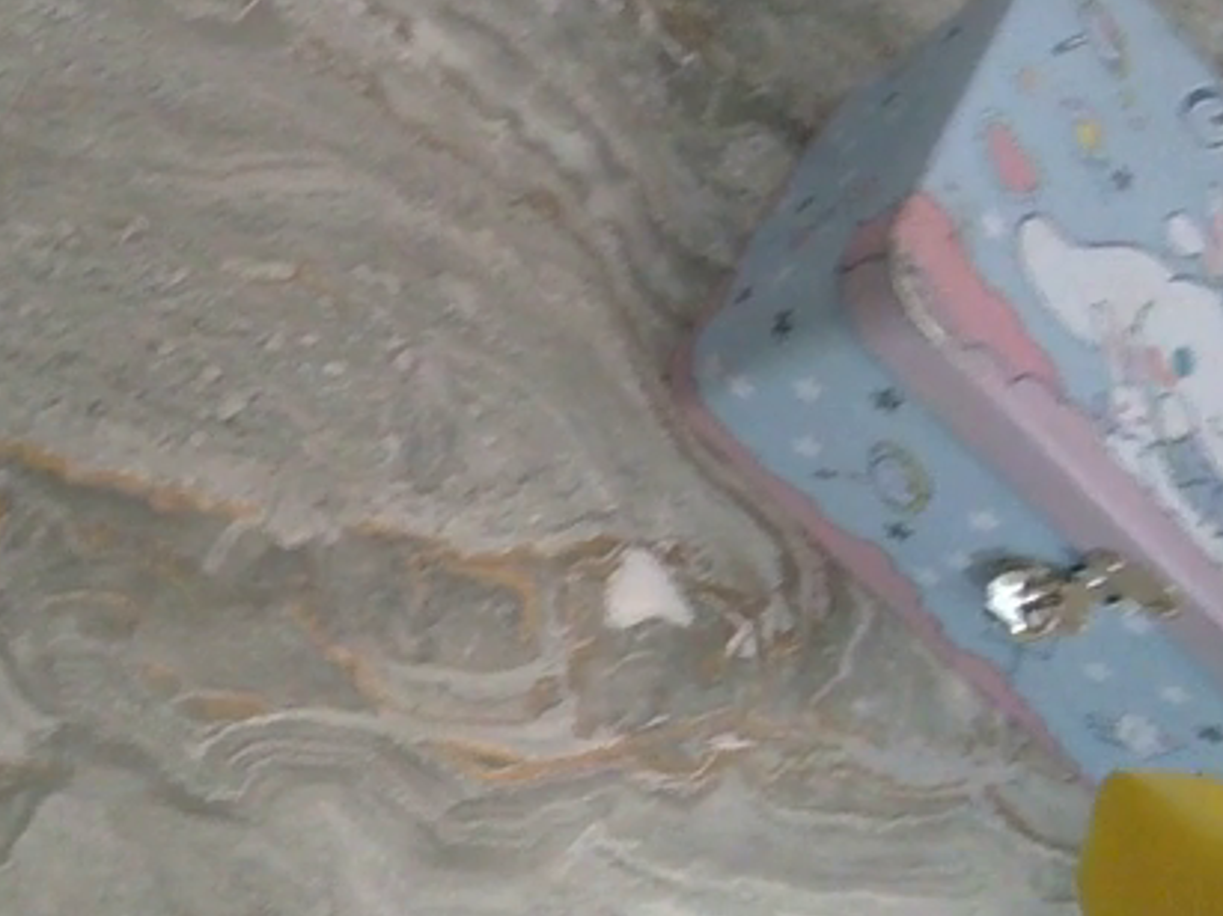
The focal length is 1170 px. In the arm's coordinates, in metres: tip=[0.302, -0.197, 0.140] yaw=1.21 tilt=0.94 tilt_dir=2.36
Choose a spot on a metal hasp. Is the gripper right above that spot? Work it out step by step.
Metal hasp: pixel (1034, 599)
Spot straight below the gripper: (129, 839)
Error right in the picture ≈ 0.170 m
Error up in the picture ≈ 0.048 m
Picture right, in the arm's axes = (cos(yaw), sin(yaw)) = (cos(1.21), sin(1.21)) = (0.353, 0.936)
Picture up, in the arm's axes = (-sin(yaw), cos(yaw)) = (-0.936, 0.353)
Move = error right * picture right + error up * picture up = 0.170 * (0.353, 0.936) + 0.048 * (-0.936, 0.353) = (0.015, 0.176) m
Target = tip + move = (0.302, -0.197) + (0.015, 0.176) = (0.317, -0.021) m
Length of the move = sqrt(0.015^2 + 0.176^2) = 0.177 m
Lined up (within 0.02 m)? 0.177 >= 0.02, so no
